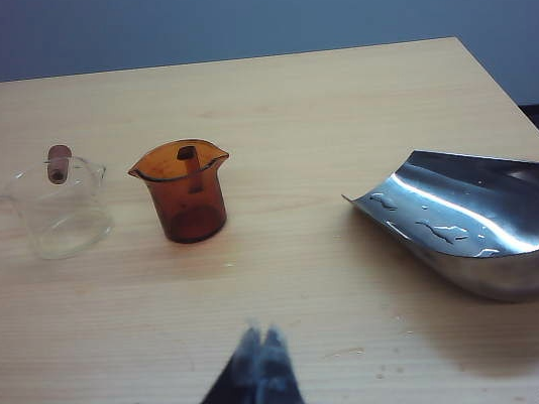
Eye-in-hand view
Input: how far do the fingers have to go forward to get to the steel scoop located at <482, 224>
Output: Around 0.191 meters forward.
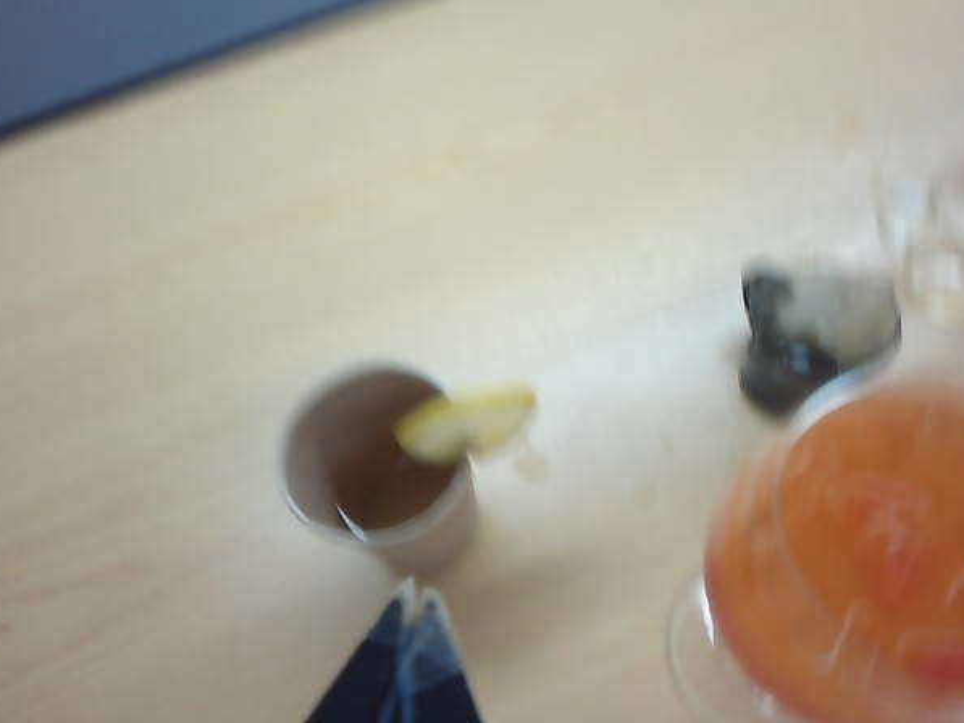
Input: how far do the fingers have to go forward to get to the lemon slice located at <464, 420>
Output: Around 0.150 meters forward.
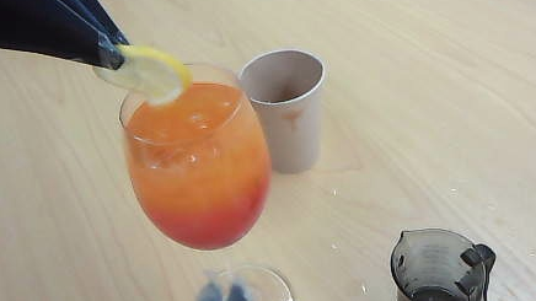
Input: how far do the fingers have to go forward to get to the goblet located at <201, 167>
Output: Around 0.148 meters forward.
